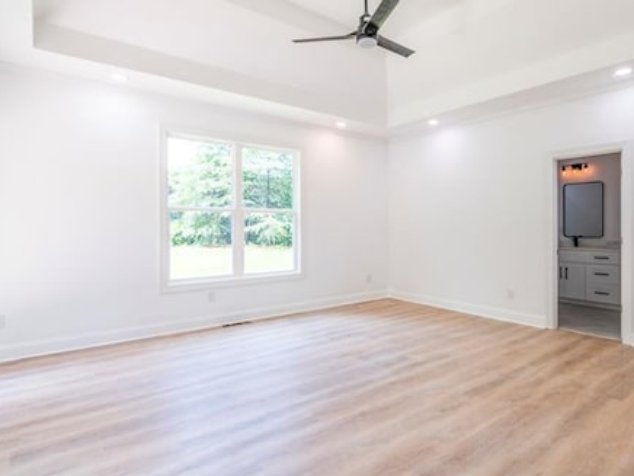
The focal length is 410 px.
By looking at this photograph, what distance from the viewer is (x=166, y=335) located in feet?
15.6

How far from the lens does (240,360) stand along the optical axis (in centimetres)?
387

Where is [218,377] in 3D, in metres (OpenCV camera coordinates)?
(-0.78, 1.12, 3.46)

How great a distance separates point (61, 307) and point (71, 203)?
102cm

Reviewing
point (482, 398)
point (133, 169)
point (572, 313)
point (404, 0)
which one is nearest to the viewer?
point (482, 398)

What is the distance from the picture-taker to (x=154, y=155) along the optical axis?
468cm

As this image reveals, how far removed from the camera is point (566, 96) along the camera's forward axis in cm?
435

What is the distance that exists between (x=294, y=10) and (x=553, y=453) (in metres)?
3.97

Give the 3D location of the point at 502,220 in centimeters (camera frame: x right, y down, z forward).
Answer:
(241, -23, 512)

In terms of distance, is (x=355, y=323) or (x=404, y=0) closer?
(x=404, y=0)

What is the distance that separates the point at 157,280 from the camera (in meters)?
4.76

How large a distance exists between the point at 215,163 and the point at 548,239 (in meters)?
4.12

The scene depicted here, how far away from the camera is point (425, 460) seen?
2.17 meters

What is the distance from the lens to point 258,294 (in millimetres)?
5501

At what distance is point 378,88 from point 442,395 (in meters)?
4.04

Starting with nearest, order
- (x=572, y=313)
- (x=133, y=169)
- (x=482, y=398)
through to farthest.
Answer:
(x=482, y=398) < (x=133, y=169) < (x=572, y=313)

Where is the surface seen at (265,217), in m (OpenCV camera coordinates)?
(-0.67, -0.29, 5.62)

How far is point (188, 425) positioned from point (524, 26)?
4.27 meters

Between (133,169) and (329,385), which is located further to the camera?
(133,169)

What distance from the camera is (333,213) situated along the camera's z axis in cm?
616

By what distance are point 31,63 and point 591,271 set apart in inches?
283

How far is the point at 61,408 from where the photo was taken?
9.78 ft

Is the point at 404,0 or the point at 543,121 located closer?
the point at 404,0
